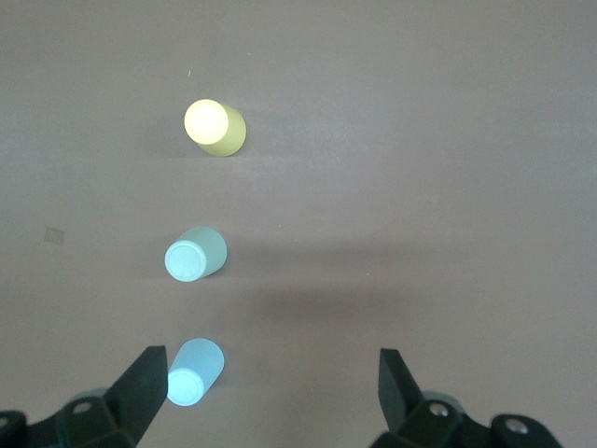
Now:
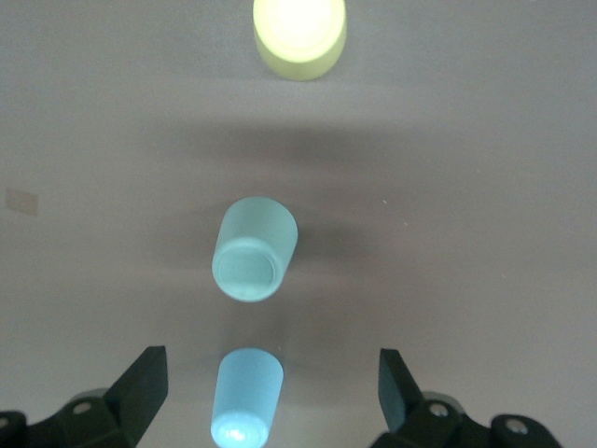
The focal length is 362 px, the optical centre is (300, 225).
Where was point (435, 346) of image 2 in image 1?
[331, 331]
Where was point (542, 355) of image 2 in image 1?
[411, 335]
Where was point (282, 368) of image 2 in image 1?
[222, 353]
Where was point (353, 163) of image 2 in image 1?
[258, 202]
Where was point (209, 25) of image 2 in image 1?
[171, 130]
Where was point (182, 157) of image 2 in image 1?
[154, 203]
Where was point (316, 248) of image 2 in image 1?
[240, 259]
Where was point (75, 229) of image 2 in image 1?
[85, 253]
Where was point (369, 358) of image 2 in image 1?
[286, 343]
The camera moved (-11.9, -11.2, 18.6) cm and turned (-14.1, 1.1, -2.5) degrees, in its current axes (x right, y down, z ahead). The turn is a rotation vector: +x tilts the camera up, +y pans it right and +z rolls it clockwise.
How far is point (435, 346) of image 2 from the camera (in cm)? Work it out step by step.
In image 1: (331, 331)
Lens distortion: small
With the camera's turn undone = (331, 331) rotated by (14.1, -1.1, 2.5) degrees = (320, 240)
Shift in x = 320 - 435 = -115 px
Pixels from centre = 320 - 300 = 20 px
Depth = (focal length × move right - pixels from centre × move ahead) / shift = (362 × (-11.9) - 20 × 18.6) / (-115) = (-4307.8 - 372) / (-115) = -4679.8 / (-115) = 40.7 cm
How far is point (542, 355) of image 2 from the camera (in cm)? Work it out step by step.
In image 1: (411, 335)
Lens distortion: small
With the camera's turn undone = (411, 335) rotated by (14.1, -1.1, 2.5) degrees = (396, 247)
Shift in x = 396 - 542 = -146 px
Pixels from centre = 396 - 300 = 96 px
Depth = (focal length × move right - pixels from centre × move ahead) / shift = (362 × (-11.9) - 96 × 18.6) / (-146) = (-4307.8 - 1785.6) / (-146) = -6093.4 / (-146) = 41.7 cm
